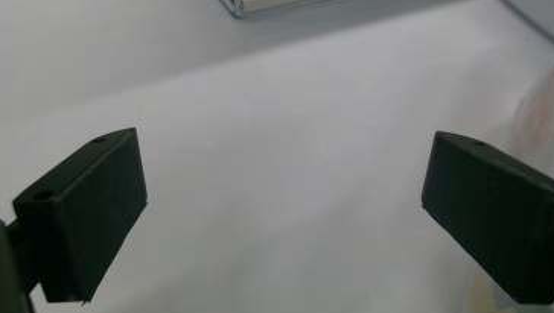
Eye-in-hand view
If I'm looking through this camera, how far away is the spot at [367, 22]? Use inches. It's about 10.1 in away.
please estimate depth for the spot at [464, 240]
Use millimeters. It's about 89 mm away.
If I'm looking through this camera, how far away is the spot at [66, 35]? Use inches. The spot at [66, 35] sits about 9.0 in away.
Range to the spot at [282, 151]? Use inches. Approximately 7.1 in.
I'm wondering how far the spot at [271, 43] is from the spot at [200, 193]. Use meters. About 0.128 m.
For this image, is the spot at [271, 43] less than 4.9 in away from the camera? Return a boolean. False
